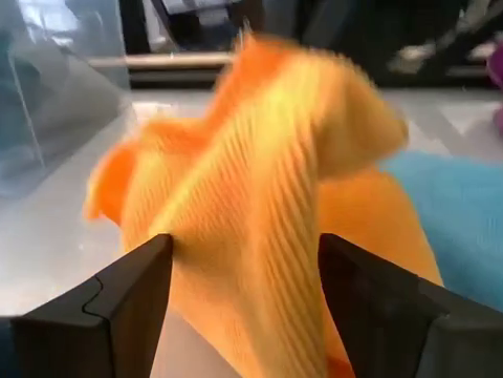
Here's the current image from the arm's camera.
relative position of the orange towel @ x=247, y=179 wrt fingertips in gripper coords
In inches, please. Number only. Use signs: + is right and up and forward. (0, 1, 0)
